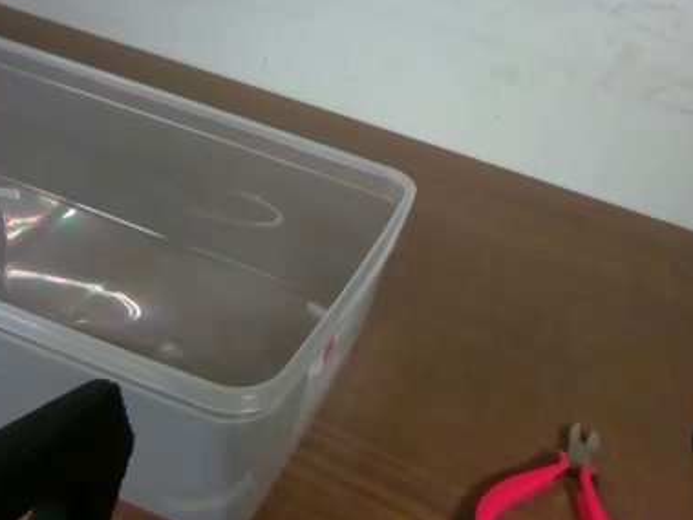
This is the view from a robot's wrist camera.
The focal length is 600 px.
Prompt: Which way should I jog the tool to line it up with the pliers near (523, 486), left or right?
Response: right

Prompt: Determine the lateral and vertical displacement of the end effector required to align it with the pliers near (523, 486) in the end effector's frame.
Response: 0.053 metres to the right, 0.175 metres down

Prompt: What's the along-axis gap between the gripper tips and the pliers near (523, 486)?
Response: 0.129 metres

